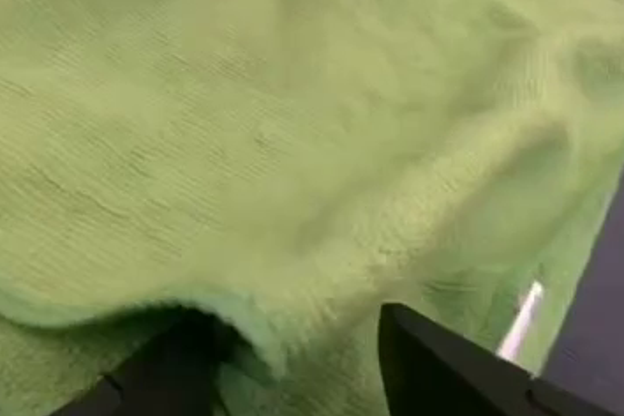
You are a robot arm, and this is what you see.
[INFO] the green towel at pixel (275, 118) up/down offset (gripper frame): Up by 27 mm.
